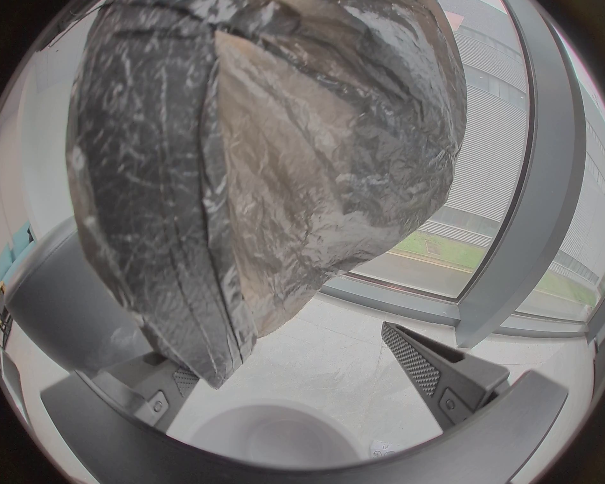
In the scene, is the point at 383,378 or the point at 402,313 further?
the point at 402,313

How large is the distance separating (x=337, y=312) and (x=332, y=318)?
2.4 cm

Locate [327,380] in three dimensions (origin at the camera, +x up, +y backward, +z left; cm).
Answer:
(-38.2, -36.7, -6.9)

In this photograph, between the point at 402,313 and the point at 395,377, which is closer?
the point at 395,377

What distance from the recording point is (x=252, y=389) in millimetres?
347

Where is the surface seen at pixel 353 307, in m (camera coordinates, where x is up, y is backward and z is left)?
(-0.226, -0.532, -0.178)

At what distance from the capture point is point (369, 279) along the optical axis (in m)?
0.57

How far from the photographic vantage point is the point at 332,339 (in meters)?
0.48

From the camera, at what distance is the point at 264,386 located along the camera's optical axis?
1.164ft

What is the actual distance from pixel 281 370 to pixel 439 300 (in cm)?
58.0

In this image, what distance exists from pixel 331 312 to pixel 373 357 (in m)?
0.20

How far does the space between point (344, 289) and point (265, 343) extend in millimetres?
321

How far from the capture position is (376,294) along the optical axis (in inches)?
20.69

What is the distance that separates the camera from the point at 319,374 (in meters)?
0.39

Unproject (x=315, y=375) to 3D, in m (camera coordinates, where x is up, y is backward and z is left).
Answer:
(-0.374, -0.381, -0.038)

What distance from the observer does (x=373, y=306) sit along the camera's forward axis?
20.55 inches

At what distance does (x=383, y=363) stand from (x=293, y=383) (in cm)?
26.8

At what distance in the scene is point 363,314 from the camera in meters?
0.51

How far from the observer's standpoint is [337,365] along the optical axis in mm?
403

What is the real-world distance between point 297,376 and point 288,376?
0.080 feet
